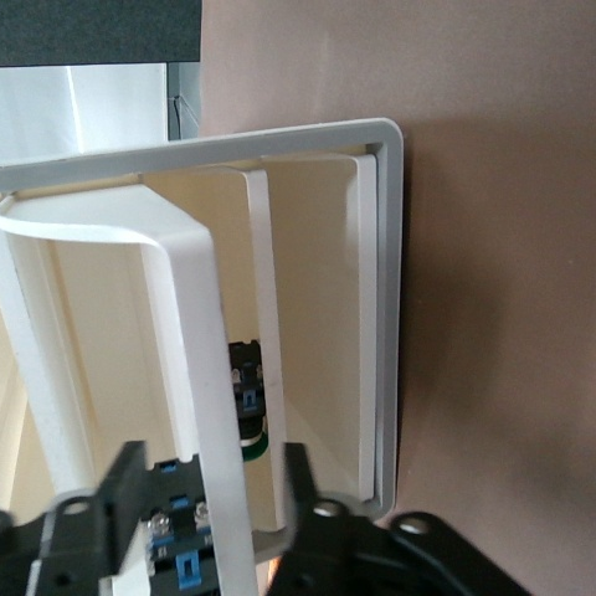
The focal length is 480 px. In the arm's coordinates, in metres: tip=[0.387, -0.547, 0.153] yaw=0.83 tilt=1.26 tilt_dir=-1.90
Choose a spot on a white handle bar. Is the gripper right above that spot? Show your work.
White handle bar: pixel (200, 371)
Where the gripper would land: (556, 385)
Offset right in the picture ≈ 0.014 m (as if seen from straight overhead; perspective puts the point's pixel left of the landing spot)
Offset up in the picture ≈ 0.057 m
Picture right, in the arm's axes = (cos(yaw), sin(yaw)) = (cos(0.83), sin(0.83)) = (0.675, 0.738)
Picture up, in the arm's axes = (-sin(yaw), cos(yaw)) = (-0.738, 0.675)
Move = offset right * picture right + offset up * picture up = 0.014 * (0.675, 0.738) + 0.057 * (-0.738, 0.675) = (-0.033, 0.049) m
Target = tip + move = (0.387, -0.547) + (-0.033, 0.049) = (0.354, -0.498) m
Length of the move = sqrt((-0.033)^2 + 0.049^2) = 0.059 m
Lined up (within 0.02 m)? 0.059 >= 0.02, so no
